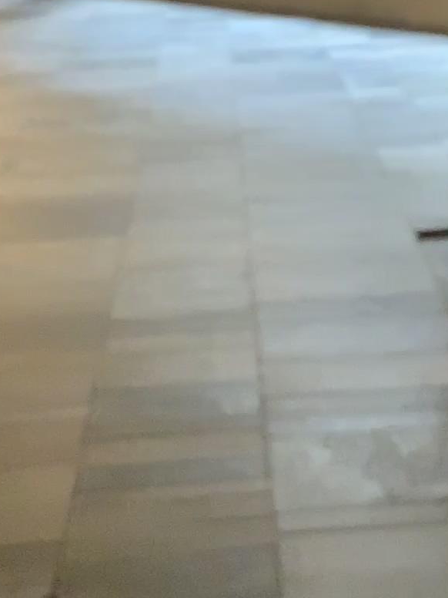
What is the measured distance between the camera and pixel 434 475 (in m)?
2.84

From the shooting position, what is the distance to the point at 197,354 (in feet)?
11.7

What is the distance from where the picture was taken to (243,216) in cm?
467

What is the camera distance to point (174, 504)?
2810 millimetres

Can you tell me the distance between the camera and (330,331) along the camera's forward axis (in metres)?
3.65

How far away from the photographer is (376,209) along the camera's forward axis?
4.65 meters

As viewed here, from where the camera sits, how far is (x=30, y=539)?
8.91ft
